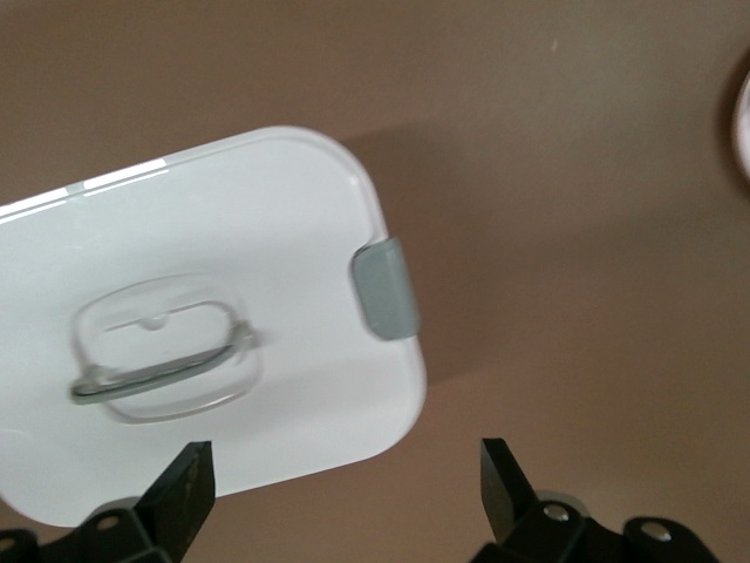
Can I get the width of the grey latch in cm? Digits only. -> 3.6
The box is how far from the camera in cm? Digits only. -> 28.8
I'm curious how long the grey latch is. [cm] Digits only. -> 6.4
